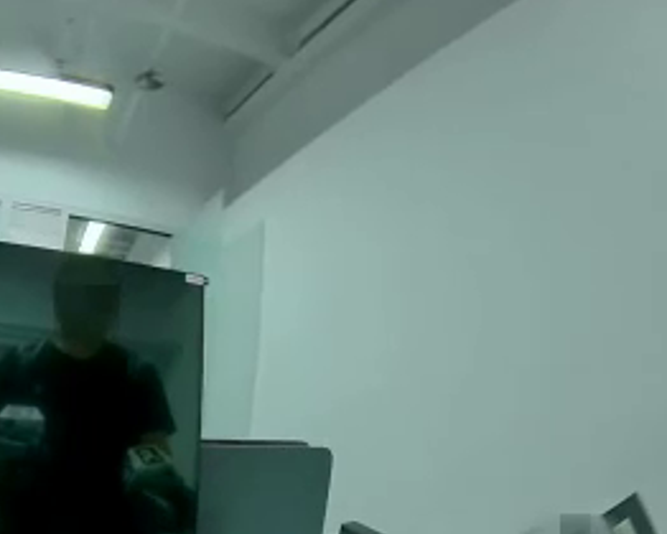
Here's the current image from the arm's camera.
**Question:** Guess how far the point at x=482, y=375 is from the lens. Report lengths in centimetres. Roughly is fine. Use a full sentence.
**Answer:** The distance from the camera to the point at x=482, y=375 is 168cm.

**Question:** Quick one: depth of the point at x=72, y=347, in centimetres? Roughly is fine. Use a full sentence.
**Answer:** Seen from the camera, the point at x=72, y=347 lies at a depth of 34cm.

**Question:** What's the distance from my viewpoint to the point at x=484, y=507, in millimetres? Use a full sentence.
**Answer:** From where the picture was taken, the point at x=484, y=507 is about 1470mm away.

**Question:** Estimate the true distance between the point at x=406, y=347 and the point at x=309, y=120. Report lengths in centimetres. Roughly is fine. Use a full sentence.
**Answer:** The direct distance between the point at x=406, y=347 and the point at x=309, y=120 works out to 235cm.

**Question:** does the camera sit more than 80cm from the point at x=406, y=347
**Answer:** Yes

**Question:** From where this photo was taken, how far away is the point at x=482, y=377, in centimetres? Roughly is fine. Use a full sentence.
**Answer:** From the viewpoint of this photo, the point at x=482, y=377 is 168cm away.

